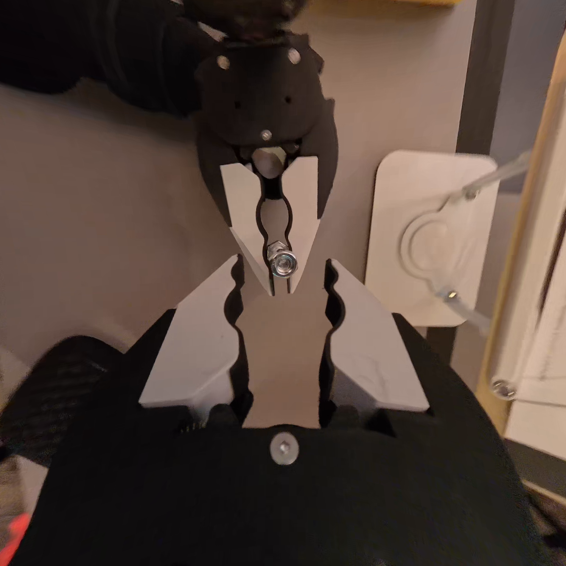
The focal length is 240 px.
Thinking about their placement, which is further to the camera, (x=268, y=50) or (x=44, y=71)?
(x=44, y=71)

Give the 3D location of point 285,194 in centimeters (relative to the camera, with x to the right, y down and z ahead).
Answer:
(0.2, -6.2, 16.6)

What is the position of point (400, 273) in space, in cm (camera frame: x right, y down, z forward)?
(16.1, -1.4, 32.9)

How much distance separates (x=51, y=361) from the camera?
0.949ft

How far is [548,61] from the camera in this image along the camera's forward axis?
29.7 centimetres

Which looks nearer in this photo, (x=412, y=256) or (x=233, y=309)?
(x=233, y=309)

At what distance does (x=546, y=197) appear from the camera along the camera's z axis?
0.473 ft

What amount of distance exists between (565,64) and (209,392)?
267 millimetres

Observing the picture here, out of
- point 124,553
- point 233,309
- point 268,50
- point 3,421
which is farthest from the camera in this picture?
point 3,421

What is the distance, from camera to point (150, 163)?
0.279 m

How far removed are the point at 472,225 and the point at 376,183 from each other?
14.9 centimetres

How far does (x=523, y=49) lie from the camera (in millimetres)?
292

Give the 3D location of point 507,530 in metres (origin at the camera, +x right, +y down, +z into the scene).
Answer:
(0.040, 0.044, 0.042)

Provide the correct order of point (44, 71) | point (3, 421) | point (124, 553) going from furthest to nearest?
point (3, 421), point (44, 71), point (124, 553)

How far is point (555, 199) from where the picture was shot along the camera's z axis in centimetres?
14.2

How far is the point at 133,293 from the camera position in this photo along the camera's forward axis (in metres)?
0.304

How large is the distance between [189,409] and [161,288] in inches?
10.97

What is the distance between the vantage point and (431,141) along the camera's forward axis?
30.3 centimetres

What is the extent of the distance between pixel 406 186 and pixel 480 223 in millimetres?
119

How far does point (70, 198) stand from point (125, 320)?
155mm

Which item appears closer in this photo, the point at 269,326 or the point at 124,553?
the point at 124,553

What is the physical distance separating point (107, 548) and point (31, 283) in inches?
14.84

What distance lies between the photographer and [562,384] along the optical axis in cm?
15.8
